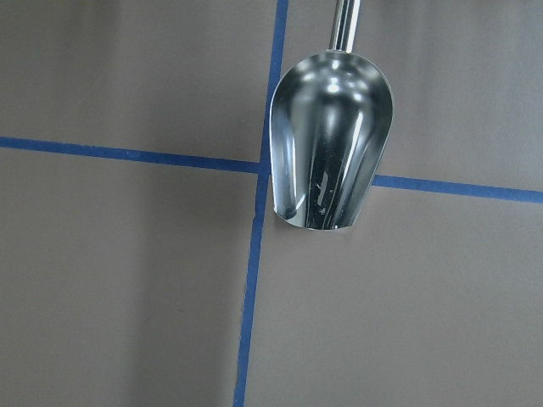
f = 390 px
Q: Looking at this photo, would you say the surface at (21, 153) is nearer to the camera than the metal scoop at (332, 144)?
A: No
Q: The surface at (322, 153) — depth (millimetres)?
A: 320 millimetres
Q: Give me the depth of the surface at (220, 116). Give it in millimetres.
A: 356 millimetres
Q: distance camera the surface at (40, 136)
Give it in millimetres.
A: 366 millimetres
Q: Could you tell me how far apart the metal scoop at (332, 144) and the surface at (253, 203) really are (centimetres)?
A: 9.1 centimetres
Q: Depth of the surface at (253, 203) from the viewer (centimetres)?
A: 35.7 centimetres
